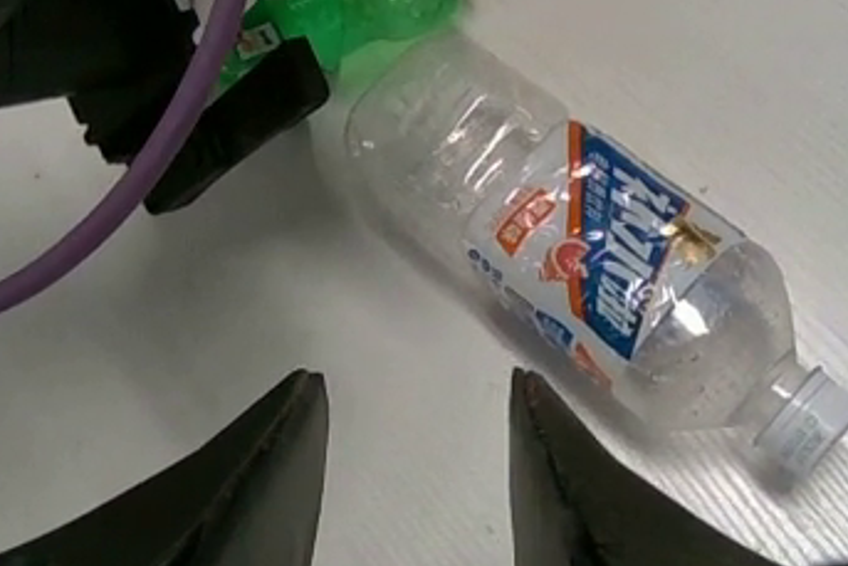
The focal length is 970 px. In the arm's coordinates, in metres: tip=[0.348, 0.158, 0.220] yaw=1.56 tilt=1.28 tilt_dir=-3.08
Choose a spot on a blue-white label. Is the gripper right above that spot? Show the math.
Blue-white label: at (594, 273)
Going straight down, the gripper lands at: (572, 554)
Offset right in the picture ≈ 0.017 m
Offset up in the picture ≈ 0.076 m
Picture right, in the arm's axes = (cos(yaw), sin(yaw)) = (cos(1.56), sin(1.56)) = (0.011, 1.000)
Picture up, in the arm's axes = (-sin(yaw), cos(yaw)) = (-1.000, 0.011)
Move = offset right × picture right + offset up × picture up = 0.017 × (0.011, 1.000) + 0.076 × (-1.000, 0.011) = (-0.076, 0.018) m
Goal = tip + move = (0.348, 0.158) + (-0.076, 0.018) = (0.272, 0.176) m
Distance to move = √((-0.076)² + 0.018²) = 0.078 m
Lined up (within 0.02 m)? 0.078 ≥ 0.02, so no
